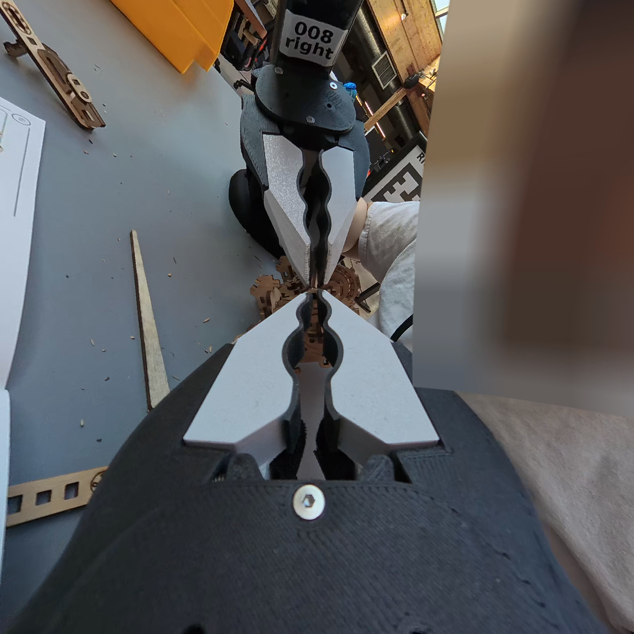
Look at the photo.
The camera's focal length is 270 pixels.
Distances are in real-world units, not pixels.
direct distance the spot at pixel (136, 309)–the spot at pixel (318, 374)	14.7cm
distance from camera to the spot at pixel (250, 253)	24.8cm
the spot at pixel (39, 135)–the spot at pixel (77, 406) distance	14.5cm
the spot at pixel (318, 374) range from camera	23.4cm
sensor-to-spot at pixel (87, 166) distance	15.3cm
